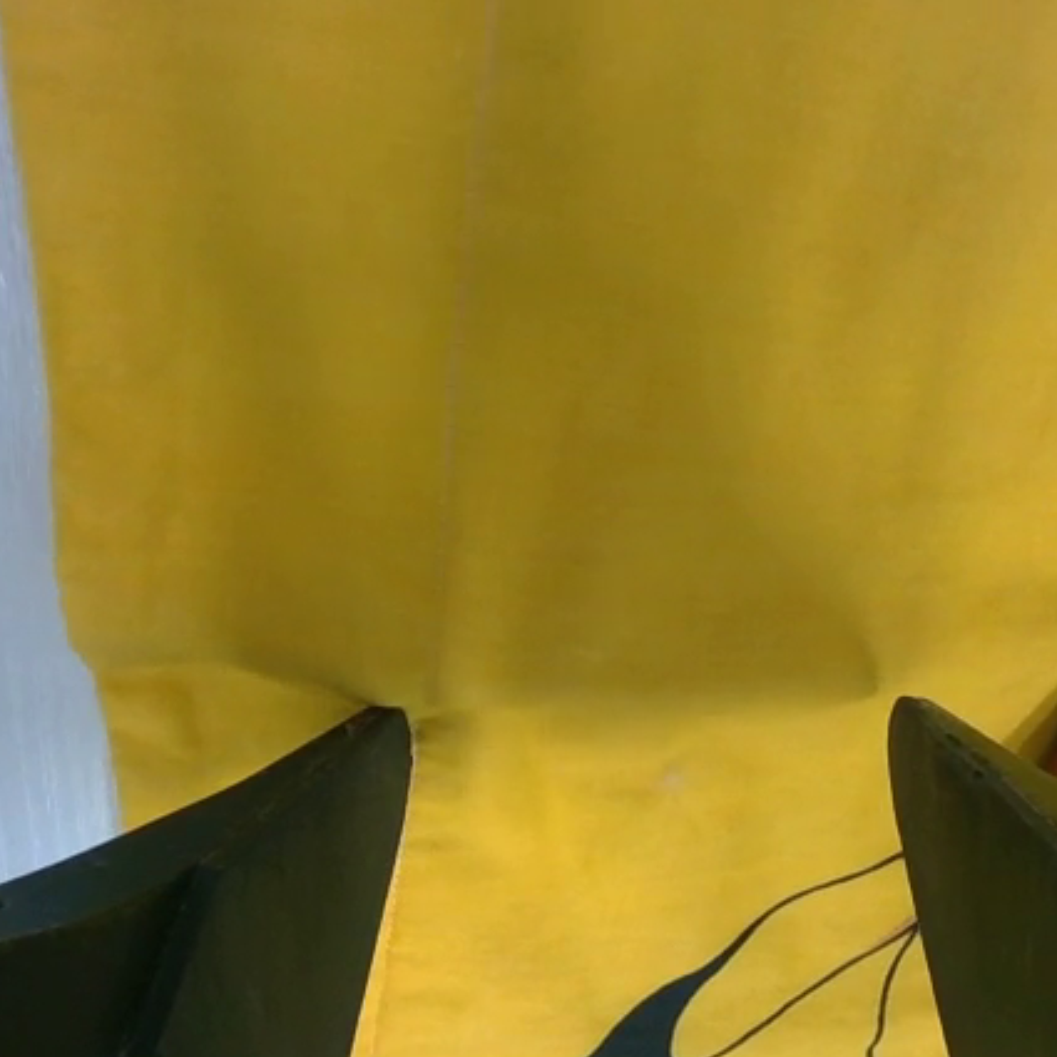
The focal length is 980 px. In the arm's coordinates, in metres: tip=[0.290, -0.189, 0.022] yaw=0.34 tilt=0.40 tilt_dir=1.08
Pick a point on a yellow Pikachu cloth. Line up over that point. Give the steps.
Yellow Pikachu cloth: at (620, 386)
Going straight down, the gripper lands at: (632, 698)
Offset right in the image ≈ -0.002 m
Offset up in the image ≈ 0.053 m
Image right, in the arm's axes = (cos(yaw), sin(yaw)) = (cos(0.34), sin(0.34)) = (0.943, 0.333)
Image up, in the arm's axes = (-sin(yaw), cos(yaw)) = (-0.333, 0.943)
Move = offset right · image right + offset up · image up = -0.002 · (0.943, 0.333) + 0.053 · (-0.333, 0.943) = (-0.020, 0.049) m
Goal = tip + move = (0.290, -0.189) + (-0.020, 0.049) = (0.270, -0.140) m
Distance to move = √((-0.020)² + 0.049²) = 0.053 m
Lined up before moving (within 0.02 m)? 0.053 ≥ 0.02, so no
